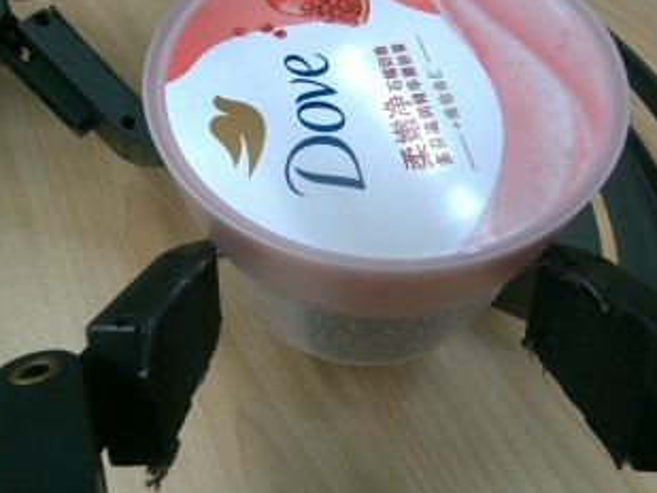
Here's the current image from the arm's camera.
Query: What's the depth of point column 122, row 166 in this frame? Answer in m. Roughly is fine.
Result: Around 0.23 metres.
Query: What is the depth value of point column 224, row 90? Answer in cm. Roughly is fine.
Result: Roughly 8 centimetres from the viewpoint.
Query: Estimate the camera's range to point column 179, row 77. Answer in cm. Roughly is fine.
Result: 8 centimetres.
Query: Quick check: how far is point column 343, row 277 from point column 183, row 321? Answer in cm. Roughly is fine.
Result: The distance is about 3 centimetres.
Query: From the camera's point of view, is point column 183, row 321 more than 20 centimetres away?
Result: No.
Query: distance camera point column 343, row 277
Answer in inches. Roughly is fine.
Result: 3 inches.
